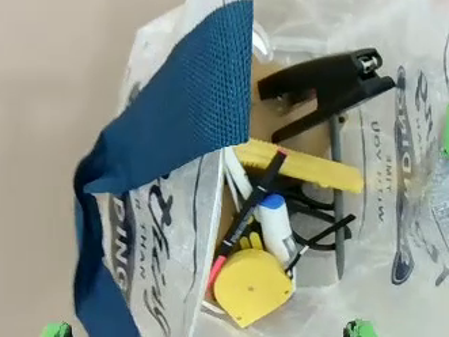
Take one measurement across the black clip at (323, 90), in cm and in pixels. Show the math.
True size ≈ 4.2 cm
Endpoints: (310, 61), (334, 114)
Size in pixels = √((334 - 310)² + (114 - 61)²) = 58 px
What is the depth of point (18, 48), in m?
0.37
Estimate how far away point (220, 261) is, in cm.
39.2
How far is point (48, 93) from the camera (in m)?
0.38
